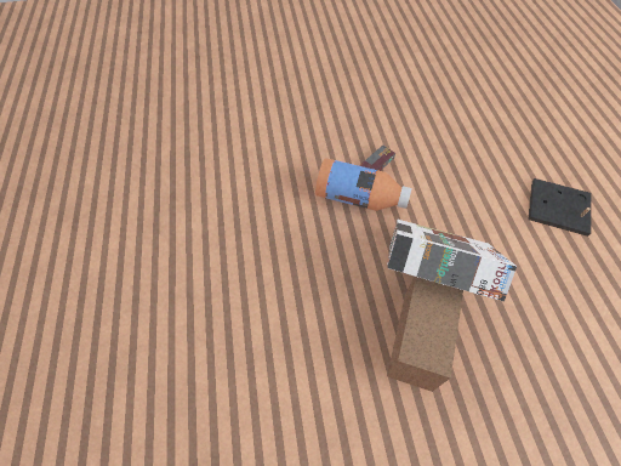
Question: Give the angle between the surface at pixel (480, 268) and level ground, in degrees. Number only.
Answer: 42

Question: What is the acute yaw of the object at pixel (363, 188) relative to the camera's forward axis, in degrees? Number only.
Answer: 72

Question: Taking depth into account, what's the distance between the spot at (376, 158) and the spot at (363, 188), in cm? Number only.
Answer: 10

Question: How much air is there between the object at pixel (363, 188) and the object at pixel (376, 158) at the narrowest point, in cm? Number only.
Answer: 1

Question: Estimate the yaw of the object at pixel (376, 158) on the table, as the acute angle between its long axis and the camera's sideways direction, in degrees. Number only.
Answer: 47

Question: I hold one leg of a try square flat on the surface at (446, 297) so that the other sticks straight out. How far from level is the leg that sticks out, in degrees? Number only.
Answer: 90

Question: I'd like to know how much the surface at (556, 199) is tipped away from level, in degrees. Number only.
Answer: 1

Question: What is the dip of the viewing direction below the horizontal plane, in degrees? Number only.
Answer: 58

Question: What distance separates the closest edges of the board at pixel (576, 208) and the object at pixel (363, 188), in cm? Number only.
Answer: 18

